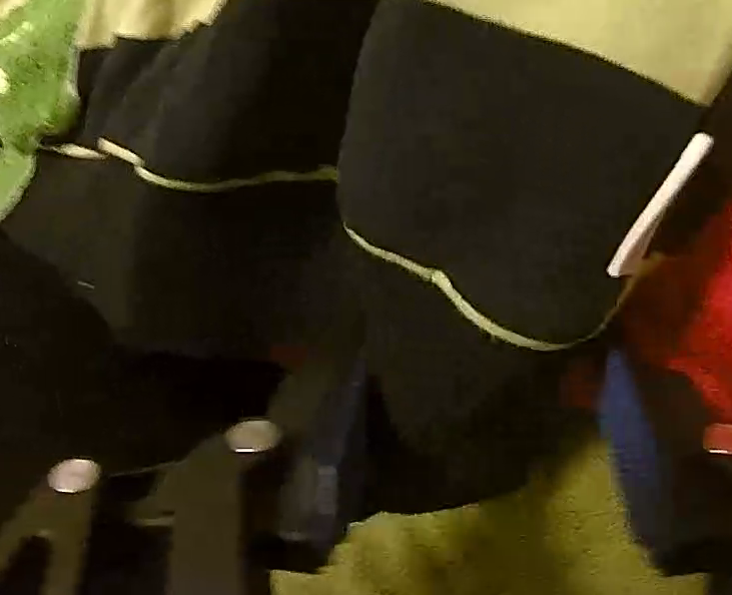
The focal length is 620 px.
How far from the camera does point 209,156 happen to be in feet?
0.420

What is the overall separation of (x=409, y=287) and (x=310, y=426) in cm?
3.2

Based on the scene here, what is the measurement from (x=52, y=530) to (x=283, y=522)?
0.032m

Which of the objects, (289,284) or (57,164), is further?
(57,164)

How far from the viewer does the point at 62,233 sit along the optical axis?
0.627ft

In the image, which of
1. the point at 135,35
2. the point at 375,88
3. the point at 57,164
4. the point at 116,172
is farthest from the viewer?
the point at 57,164

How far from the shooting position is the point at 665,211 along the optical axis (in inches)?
3.28

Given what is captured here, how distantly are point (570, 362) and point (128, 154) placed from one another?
11.4cm

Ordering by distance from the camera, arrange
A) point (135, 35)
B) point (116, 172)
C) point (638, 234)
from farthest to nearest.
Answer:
point (135, 35) > point (116, 172) > point (638, 234)

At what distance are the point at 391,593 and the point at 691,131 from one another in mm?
125

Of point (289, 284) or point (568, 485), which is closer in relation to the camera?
point (568, 485)

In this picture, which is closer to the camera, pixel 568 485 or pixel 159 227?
pixel 568 485

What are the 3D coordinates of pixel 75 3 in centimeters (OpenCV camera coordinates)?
(-13.3, -11.7, 22.6)

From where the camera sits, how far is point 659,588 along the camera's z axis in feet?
0.356

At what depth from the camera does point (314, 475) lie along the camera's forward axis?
0.081 metres

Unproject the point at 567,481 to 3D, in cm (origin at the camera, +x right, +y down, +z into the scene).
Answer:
(3.9, 3.9, 11.9)

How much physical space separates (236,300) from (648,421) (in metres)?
0.096

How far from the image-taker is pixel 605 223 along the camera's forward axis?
0.086 meters

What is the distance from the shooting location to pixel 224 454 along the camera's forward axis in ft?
0.276

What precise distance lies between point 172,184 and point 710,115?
0.109 meters

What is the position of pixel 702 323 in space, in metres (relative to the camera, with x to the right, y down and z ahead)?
(0.060, 0.007, 0.099)

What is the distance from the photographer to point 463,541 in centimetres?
13.6

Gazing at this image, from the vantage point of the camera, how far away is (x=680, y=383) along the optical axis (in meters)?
0.087
